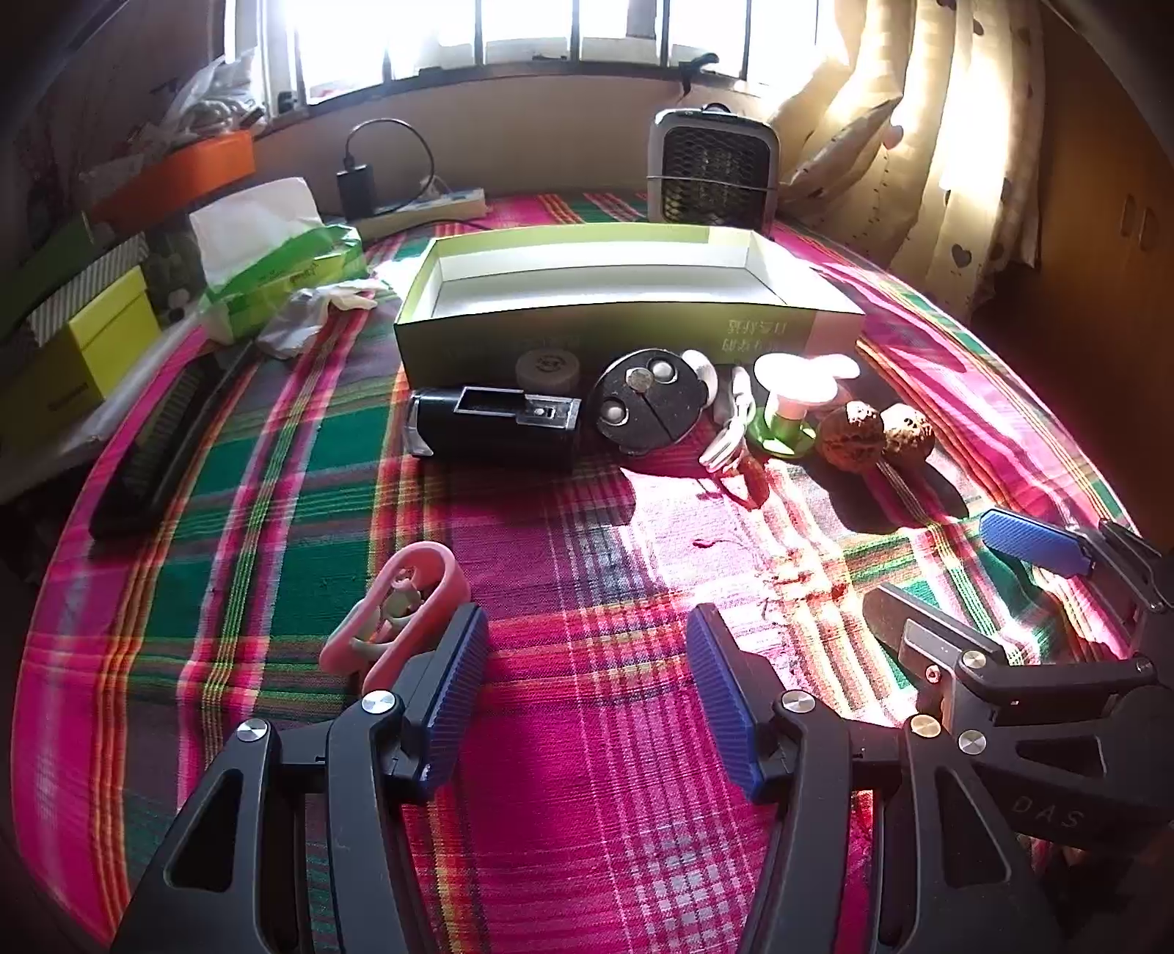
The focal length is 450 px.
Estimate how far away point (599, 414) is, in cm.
17.2
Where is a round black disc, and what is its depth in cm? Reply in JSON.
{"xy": [650, 403], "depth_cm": 17.0}
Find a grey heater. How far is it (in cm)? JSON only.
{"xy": [712, 172], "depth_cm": 30.5}
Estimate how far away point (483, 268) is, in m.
0.288
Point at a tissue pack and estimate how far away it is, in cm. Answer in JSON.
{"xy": [279, 256], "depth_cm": 26.1}
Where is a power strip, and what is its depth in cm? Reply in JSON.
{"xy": [426, 205], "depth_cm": 42.3}
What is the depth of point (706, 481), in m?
0.165
